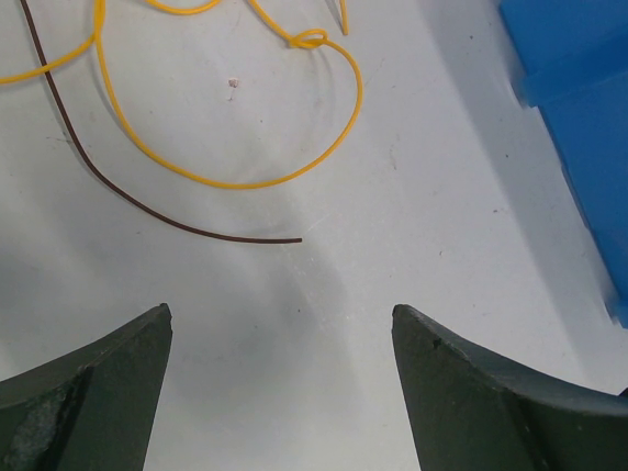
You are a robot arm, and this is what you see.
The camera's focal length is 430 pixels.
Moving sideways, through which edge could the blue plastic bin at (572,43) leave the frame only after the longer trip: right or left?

Left

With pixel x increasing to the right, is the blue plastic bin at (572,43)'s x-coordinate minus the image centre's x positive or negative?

Positive

